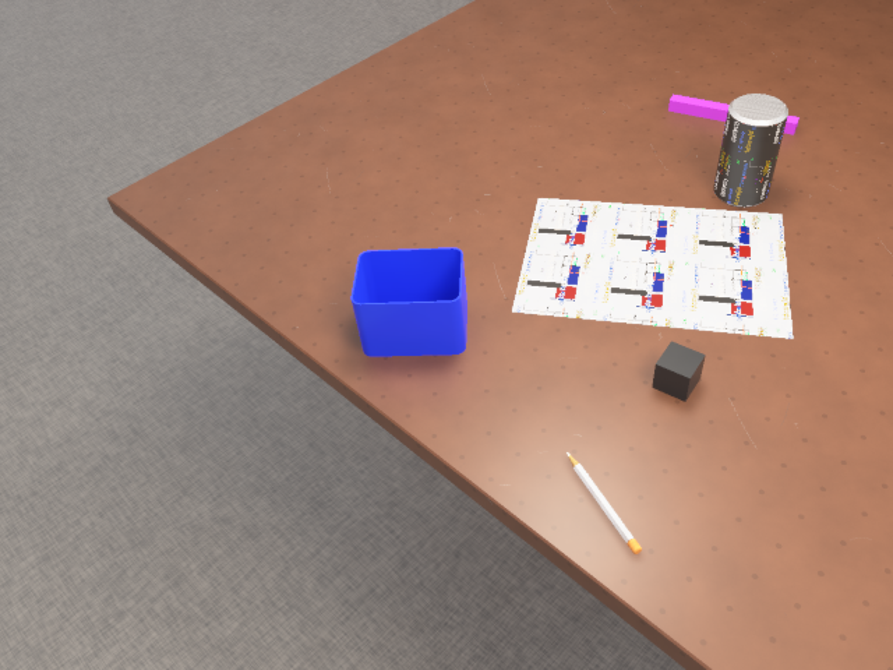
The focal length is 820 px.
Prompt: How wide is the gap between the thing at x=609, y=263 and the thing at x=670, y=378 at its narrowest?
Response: 5.5 centimetres

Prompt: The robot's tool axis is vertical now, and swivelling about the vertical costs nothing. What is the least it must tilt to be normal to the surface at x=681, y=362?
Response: 0°

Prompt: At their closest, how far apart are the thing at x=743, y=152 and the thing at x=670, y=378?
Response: 27.9 centimetres

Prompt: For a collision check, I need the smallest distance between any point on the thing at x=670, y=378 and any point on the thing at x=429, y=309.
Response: 19.9 centimetres

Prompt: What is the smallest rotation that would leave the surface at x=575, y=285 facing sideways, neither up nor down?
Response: 90°

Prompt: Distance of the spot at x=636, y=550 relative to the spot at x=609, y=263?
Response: 37.6 centimetres

